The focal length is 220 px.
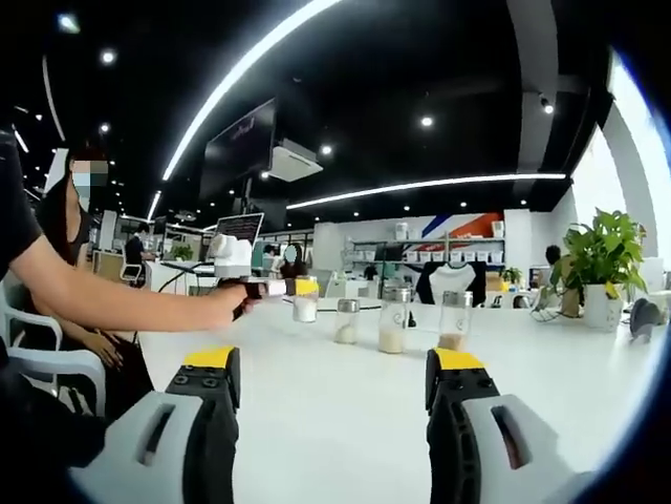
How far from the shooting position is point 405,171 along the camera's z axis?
394.9 centimetres

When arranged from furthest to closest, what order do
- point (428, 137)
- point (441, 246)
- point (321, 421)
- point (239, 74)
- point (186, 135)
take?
1. point (441, 246)
2. point (428, 137)
3. point (186, 135)
4. point (239, 74)
5. point (321, 421)

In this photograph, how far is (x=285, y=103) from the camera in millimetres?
2418

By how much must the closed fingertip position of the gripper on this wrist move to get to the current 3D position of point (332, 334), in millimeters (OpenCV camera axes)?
(-12, 133, 351)

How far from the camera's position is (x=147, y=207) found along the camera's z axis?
472.5cm

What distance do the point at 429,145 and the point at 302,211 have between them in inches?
146.54

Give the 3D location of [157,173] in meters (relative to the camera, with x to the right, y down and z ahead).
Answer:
(-4.124, -1.821, 3.749)

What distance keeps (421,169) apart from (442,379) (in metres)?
4.33

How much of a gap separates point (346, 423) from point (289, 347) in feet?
0.76

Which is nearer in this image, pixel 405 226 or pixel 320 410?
pixel 320 410

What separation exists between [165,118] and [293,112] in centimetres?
208.3

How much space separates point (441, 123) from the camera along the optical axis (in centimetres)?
239.2

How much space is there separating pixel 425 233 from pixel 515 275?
311.2 centimetres

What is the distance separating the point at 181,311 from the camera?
273mm

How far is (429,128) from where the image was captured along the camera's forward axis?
2578 millimetres

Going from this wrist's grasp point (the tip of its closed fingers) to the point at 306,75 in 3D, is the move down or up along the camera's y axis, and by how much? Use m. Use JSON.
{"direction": "up", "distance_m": 2.060}

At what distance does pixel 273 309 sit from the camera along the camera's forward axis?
0.71 meters

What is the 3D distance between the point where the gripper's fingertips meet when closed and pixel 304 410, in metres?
0.12

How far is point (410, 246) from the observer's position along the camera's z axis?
208.50 inches

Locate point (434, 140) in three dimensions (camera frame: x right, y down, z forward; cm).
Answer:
(153.6, -168.7, 280.8)

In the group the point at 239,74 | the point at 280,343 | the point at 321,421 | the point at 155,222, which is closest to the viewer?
the point at 321,421

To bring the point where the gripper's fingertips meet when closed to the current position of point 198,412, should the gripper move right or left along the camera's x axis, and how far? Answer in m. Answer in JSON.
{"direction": "left", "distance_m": 0.057}

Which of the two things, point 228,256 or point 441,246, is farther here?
point 441,246

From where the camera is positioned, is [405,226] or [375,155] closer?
[375,155]

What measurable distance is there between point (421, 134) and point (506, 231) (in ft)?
9.88

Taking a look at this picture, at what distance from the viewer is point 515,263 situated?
3.50 meters

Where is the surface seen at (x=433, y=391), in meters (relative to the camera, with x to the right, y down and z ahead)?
(0.045, 0.063, 0.078)
